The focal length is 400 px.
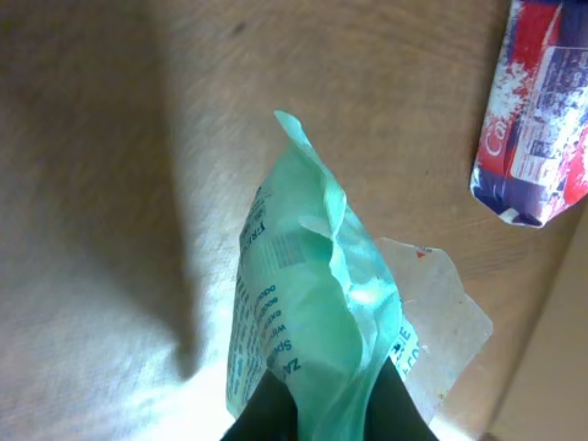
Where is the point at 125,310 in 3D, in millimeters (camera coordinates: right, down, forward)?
(-55, 30, 134)

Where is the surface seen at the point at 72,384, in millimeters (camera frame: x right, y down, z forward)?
(-70, 52, 131)

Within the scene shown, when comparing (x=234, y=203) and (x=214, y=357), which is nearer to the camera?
(x=234, y=203)

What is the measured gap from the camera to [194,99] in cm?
12.4

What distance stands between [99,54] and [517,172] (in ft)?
0.734

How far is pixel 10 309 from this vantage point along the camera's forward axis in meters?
0.113

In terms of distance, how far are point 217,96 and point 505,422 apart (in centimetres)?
70.4

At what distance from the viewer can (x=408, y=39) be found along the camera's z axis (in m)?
0.176

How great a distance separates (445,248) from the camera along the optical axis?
0.275 metres

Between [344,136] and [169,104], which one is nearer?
[169,104]

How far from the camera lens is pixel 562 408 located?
538mm

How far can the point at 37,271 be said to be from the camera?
113 millimetres

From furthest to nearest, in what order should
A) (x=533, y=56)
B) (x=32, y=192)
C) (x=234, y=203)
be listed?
(x=533, y=56)
(x=234, y=203)
(x=32, y=192)

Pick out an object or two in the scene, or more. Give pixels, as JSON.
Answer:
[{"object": "green packet", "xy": [316, 308]}]

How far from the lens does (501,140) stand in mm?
234

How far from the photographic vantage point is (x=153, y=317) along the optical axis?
0.142 metres

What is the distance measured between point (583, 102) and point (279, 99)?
0.174 metres

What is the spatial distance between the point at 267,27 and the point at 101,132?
62 mm
